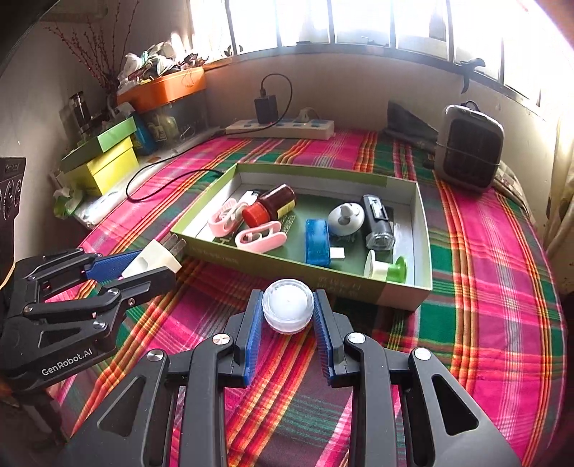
(1) So how far away from us is the spot at x=274, y=118 in this picture?
Solution: 18.1 inches
(2) Give me the depth of the spot at x=197, y=77.
Solution: 18.1 inches
(3) Report the point-to-point distance between the spot at x=323, y=152 and the spot at x=173, y=136.
Solution: 16.9 inches
(4) Give an estimate of the distance between the spot at x=391, y=72 and the spot at x=207, y=204.
Solution: 18.4 inches
